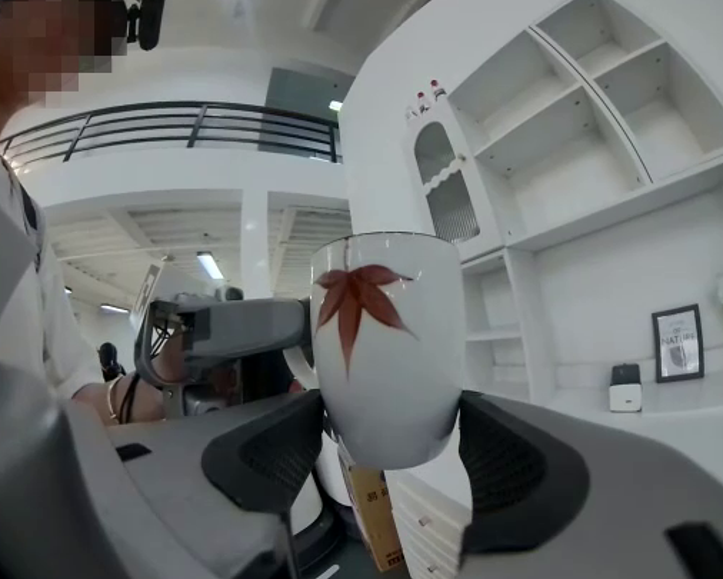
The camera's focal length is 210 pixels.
Q: Camera distance of the surface at (489, 438)?
A: 5.9 centimetres
Q: Looking from the camera, how much further away is the surface at (519, 195) than the surface at (452, 325)?
A: 56.9 centimetres
Q: What's the depth to the surface at (277, 119)?
A: 224.4 centimetres
Q: Compute the depth difference, the surface at (296, 89) minus the surface at (485, 170).
A: 250.1 centimetres
Q: Find the distance between the surface at (369, 206) and the camera.
A: 176.9 centimetres
Q: The surface at (519, 195) and the surface at (369, 206): distance?
A: 129.1 centimetres
Q: What's the length of the vector from the surface at (296, 89) to the surface at (489, 438)?
A: 497.5 centimetres
